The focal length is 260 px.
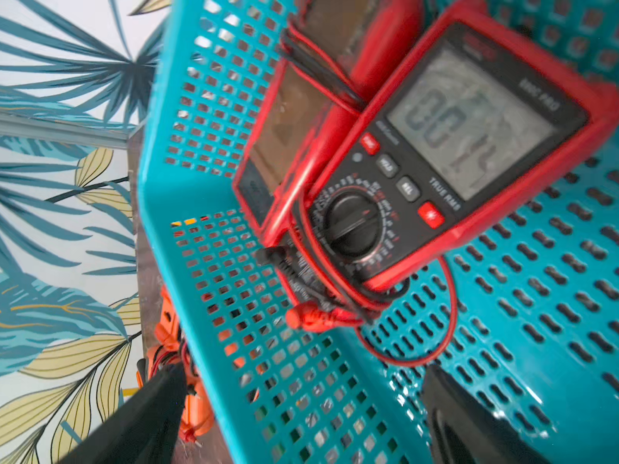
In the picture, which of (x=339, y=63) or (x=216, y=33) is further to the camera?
(x=216, y=33)

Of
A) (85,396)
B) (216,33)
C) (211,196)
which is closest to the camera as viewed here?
(216,33)

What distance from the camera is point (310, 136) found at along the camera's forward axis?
7.11 inches

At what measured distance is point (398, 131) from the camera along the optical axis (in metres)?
0.14

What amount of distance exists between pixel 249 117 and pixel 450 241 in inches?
7.51

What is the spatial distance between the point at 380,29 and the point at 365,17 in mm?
14

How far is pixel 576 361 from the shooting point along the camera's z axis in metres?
0.14

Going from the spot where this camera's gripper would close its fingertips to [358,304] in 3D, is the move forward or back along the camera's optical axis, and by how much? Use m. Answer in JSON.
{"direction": "forward", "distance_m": 0.048}

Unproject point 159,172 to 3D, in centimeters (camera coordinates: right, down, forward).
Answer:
(-13.6, -5.0, 22.9)

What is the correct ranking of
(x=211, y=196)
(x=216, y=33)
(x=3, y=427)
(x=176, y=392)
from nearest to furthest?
(x=176, y=392), (x=216, y=33), (x=211, y=196), (x=3, y=427)

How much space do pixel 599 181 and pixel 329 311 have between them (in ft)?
0.47

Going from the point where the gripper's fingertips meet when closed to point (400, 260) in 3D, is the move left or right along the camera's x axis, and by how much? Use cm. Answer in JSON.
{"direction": "right", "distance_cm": 4.9}

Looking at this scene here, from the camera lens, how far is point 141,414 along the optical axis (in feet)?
0.23

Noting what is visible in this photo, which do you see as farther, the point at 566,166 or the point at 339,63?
the point at 339,63

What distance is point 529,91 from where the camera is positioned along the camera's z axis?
0.10 meters

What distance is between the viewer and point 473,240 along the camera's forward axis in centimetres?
15.9

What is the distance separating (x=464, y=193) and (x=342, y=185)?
0.06m

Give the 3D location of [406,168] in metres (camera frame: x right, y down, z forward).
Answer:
(0.048, -0.030, 0.132)

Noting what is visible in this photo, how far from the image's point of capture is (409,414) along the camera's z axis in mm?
187

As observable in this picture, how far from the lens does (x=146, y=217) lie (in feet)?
0.75

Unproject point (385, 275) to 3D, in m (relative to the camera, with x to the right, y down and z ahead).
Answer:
(0.039, 0.021, 0.139)

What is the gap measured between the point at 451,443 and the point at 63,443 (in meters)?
0.81

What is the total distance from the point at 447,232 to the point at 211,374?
0.520 feet

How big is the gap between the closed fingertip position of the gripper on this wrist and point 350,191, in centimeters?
9.4

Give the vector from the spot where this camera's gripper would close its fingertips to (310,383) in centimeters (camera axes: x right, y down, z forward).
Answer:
(0.4, 4.9, 8.8)

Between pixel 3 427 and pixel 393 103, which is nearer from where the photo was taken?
pixel 393 103

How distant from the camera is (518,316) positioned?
0.15m
